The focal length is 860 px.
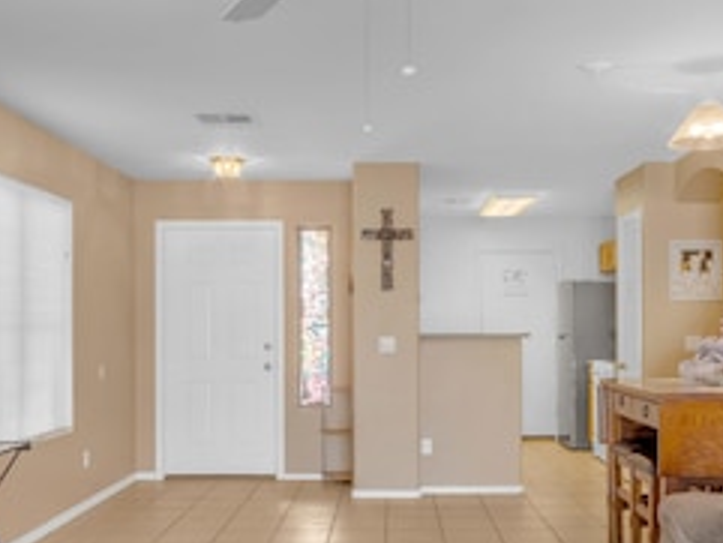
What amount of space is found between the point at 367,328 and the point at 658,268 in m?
2.09

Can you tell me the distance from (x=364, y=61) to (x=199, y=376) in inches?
148

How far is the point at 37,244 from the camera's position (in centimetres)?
528

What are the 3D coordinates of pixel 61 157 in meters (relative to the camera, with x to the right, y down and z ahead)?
(-1.84, -0.68, 5.50)

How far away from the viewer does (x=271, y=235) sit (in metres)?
6.93

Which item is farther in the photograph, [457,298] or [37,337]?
[457,298]

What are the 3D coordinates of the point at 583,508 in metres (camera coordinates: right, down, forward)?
(1.49, 1.60, 5.60)

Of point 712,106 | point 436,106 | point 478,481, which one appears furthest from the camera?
point 478,481

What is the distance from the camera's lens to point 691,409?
12.1 ft

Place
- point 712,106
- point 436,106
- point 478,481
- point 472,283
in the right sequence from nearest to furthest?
1. point 712,106
2. point 436,106
3. point 478,481
4. point 472,283

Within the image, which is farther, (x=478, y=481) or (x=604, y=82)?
(x=478, y=481)

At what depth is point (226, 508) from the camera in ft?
18.9

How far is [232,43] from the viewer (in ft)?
12.0

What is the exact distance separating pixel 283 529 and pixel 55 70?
9.36ft

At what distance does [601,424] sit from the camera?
728cm

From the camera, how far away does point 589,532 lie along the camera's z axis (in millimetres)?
4942

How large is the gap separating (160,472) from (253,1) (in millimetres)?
5230

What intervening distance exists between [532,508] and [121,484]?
10.1ft

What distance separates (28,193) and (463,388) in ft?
10.5

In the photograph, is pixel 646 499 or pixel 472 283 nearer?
pixel 646 499

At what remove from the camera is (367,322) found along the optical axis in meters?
6.19

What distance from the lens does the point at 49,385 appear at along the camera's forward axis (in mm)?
5391

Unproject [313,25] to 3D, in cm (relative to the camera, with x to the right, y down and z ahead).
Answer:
(-18, -94, 342)
